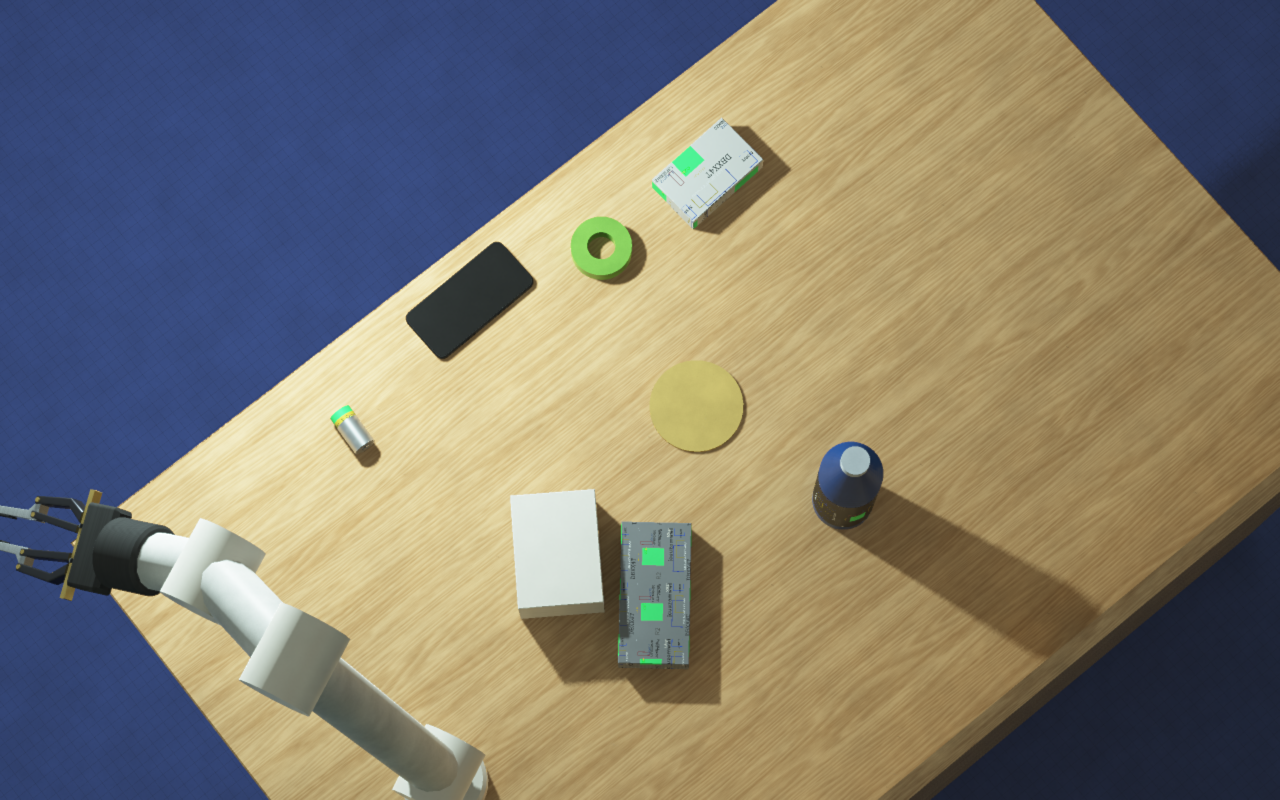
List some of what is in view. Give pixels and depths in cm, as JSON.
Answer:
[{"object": "bottle", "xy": [847, 485], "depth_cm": 291.3}]

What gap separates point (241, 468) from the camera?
10.134 ft

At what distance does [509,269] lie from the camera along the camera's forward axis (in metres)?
3.134

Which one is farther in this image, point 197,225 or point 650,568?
point 197,225

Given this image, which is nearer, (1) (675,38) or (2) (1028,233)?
(2) (1028,233)

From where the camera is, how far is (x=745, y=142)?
3147 mm

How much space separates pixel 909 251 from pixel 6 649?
147.2cm

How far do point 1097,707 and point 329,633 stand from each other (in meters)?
1.681

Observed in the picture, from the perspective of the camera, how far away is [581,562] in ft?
9.823

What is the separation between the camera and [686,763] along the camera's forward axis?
300.8 centimetres

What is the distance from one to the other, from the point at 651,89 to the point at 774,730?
1317 mm

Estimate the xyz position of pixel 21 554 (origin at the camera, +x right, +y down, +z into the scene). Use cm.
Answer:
(-59.7, 14.9, 268.5)

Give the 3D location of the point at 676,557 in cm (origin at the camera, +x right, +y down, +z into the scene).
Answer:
(4.0, 17.2, 302.7)

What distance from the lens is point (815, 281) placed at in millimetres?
3138

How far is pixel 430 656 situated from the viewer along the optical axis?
119.59 inches

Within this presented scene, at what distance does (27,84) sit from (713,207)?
135.7 centimetres

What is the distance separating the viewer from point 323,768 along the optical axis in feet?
9.871

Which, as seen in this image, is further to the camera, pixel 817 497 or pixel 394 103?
pixel 394 103
